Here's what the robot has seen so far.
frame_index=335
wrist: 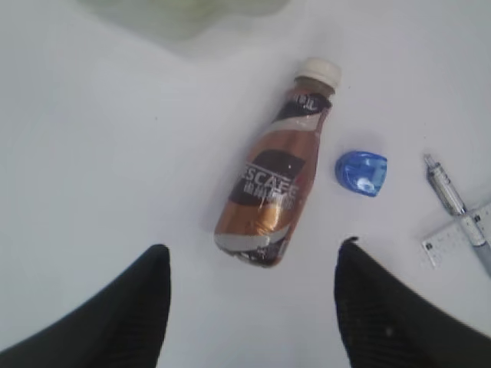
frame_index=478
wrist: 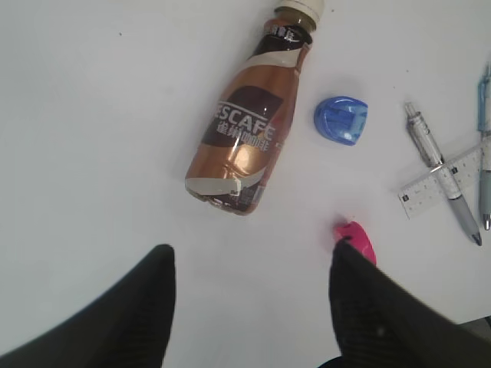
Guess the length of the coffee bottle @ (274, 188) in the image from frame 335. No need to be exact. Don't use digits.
sixteen centimetres

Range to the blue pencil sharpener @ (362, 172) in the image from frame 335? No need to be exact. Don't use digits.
thirty-two centimetres

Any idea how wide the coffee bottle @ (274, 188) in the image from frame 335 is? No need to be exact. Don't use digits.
five centimetres

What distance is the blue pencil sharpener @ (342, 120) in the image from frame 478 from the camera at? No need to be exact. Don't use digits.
thirty centimetres

